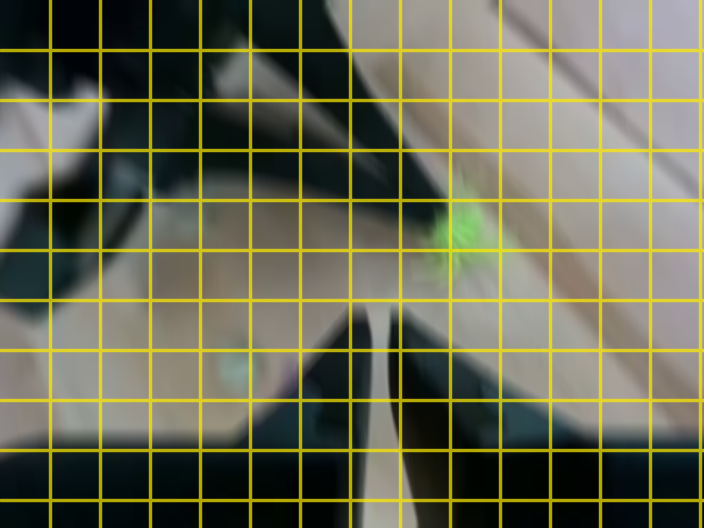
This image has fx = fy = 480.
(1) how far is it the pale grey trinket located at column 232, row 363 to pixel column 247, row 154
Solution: approx 7.4 centimetres
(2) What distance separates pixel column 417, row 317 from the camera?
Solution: It's 14.7 centimetres away.
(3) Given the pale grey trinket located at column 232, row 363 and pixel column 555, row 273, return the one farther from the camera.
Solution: the pale grey trinket located at column 232, row 363
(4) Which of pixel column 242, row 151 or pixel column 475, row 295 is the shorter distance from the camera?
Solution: Going with pixel column 242, row 151.
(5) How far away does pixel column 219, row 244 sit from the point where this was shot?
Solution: 17.5 centimetres.
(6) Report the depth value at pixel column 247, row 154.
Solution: Close to 12.2 centimetres.
